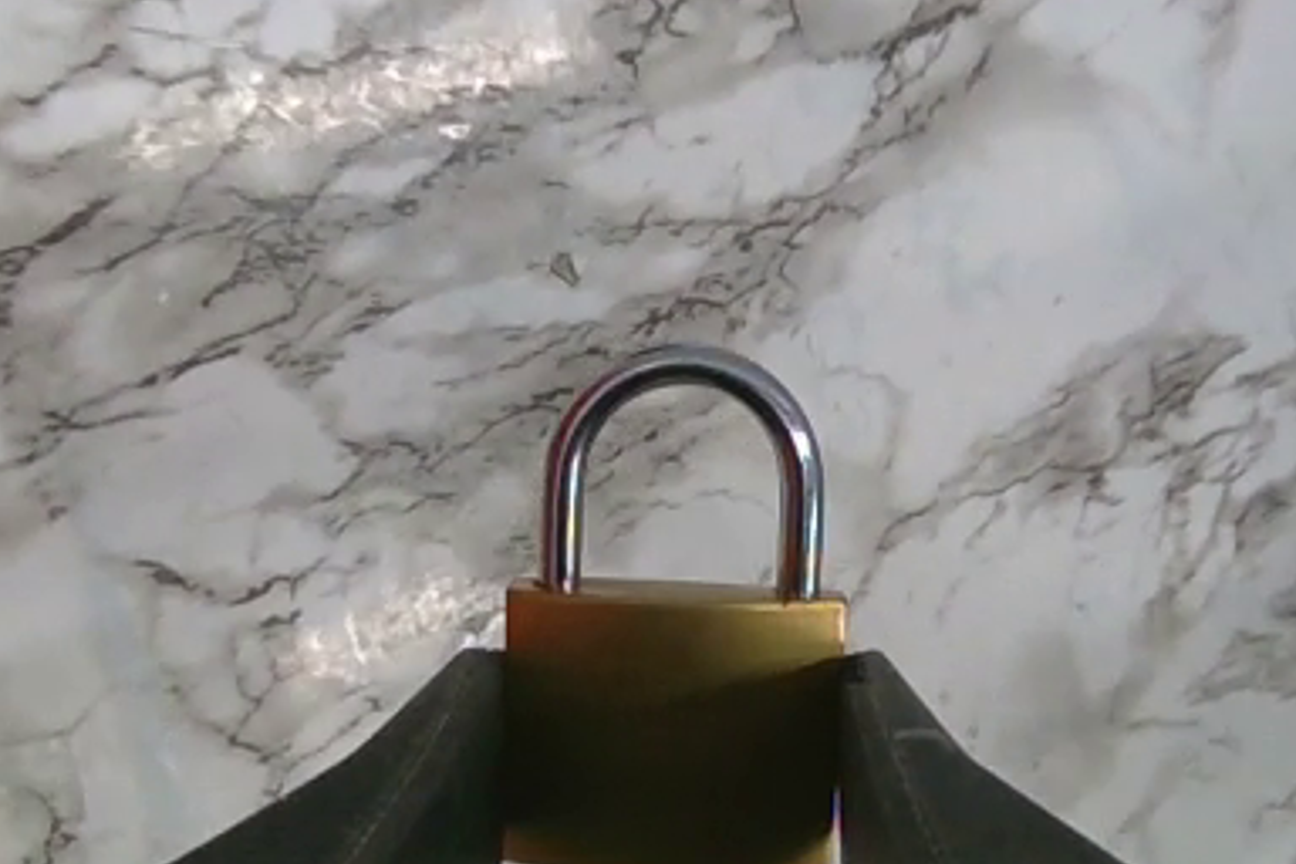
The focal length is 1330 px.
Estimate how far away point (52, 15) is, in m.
0.203
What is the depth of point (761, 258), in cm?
27.9
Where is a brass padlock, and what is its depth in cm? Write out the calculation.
Position in the image: (673, 707)
Edges: (507, 607), (845, 614)
Apparent size = √((845 − 507)² + (614 − 607)²) = 338 px
Physical size ≈ 3.6 cm
Depth = focal length × physical size / apparent size = 1330 × 3.6 / 338 = 14.2 cm
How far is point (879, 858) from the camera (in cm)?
9.0
